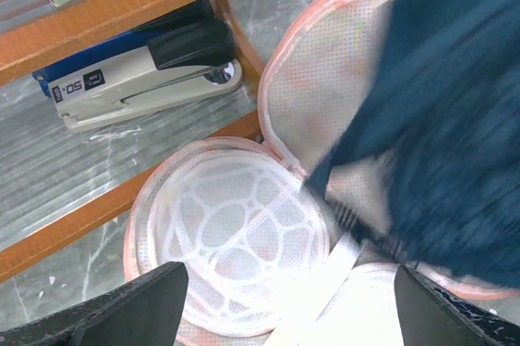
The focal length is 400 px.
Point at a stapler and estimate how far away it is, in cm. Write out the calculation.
Pixel: (166, 65)
Endpoints: (55, 107), (232, 40)
Size in the image = √((232 - 55)² + (107 - 40)²) = 189 px
Physical size ≈ 14.5 cm
Depth = focal length · physical size / size in the image = 400 · 14.5 / 189 = 30.7 cm
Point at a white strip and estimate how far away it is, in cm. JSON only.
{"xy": [319, 288], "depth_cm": 33.8}
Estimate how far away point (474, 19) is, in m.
0.150
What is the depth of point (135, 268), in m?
0.297
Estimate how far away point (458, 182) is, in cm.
18.7
